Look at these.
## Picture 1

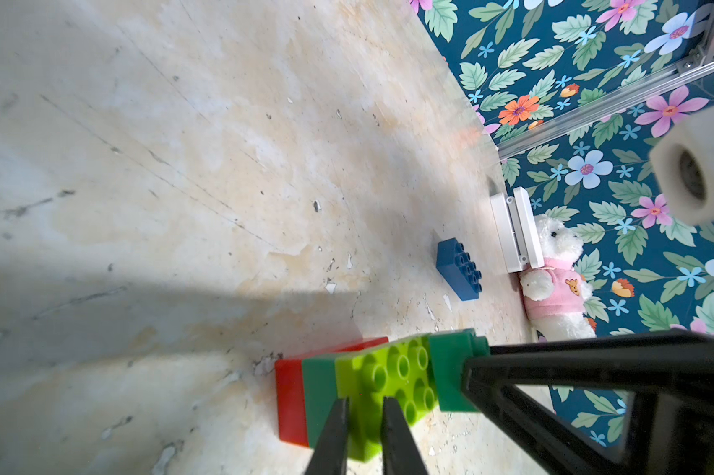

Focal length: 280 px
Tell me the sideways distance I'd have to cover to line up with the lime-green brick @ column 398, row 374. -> Close to 0.010m to the right.
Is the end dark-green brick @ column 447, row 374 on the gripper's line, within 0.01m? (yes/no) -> No
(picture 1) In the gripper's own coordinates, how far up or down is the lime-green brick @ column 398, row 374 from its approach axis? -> Should be 0.009m up.
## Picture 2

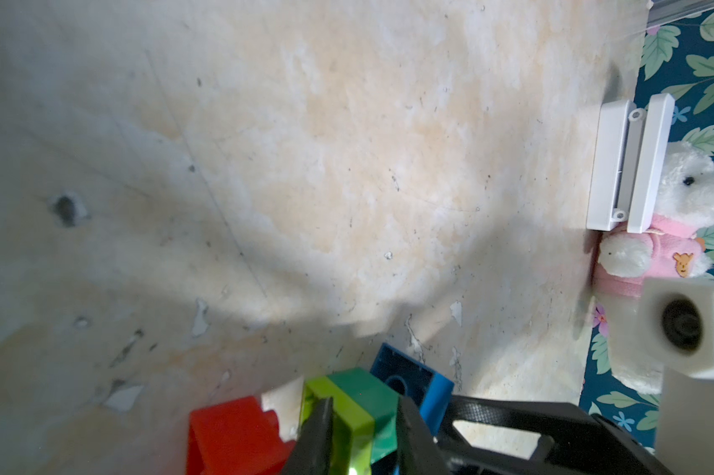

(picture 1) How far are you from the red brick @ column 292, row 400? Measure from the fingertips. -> It's 0.032m.
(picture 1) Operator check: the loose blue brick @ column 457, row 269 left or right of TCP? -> It's right for the loose blue brick @ column 457, row 269.
